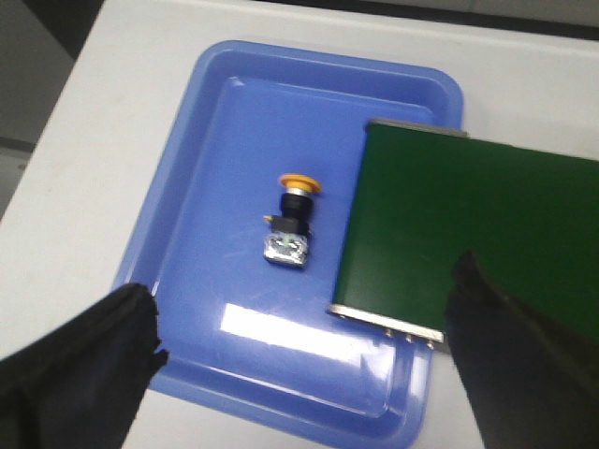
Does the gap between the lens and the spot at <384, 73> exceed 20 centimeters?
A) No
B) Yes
B) Yes
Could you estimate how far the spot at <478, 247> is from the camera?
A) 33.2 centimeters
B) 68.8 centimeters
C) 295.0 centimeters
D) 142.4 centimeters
A) 33.2 centimeters
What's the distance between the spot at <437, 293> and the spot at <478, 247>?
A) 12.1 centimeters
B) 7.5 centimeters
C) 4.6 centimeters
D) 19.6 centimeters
C) 4.6 centimeters
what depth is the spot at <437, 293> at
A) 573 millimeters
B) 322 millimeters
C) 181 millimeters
B) 322 millimeters
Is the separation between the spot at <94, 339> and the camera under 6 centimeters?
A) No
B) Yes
A) No
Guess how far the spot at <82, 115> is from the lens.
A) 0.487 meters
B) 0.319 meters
A) 0.487 meters
